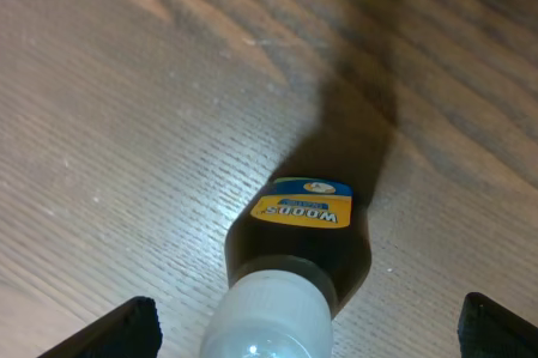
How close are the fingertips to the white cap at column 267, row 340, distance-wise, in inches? 0.5 in
